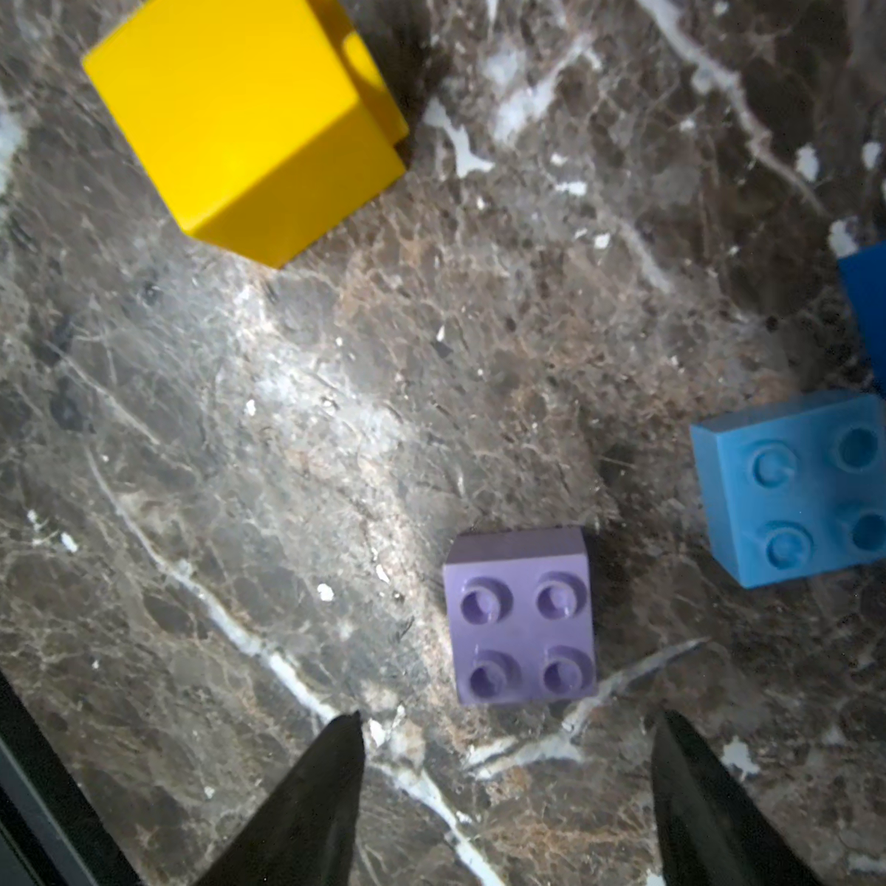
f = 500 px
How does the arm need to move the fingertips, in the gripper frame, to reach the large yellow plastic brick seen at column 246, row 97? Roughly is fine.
Left by 44 mm, up by 101 mm and forward by 40 mm
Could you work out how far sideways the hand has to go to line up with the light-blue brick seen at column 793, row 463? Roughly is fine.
Right by 57 mm
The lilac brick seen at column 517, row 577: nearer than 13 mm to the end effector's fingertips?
No
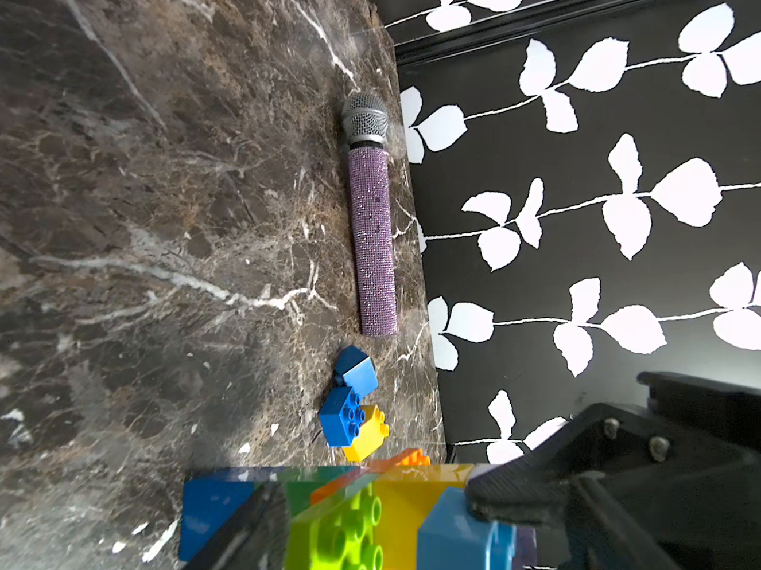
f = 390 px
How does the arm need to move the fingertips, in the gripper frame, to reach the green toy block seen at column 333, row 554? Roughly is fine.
Left by 26 mm, down by 32 mm and forward by 5 mm
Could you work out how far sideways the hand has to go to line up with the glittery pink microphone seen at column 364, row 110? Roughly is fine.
Left by 58 mm
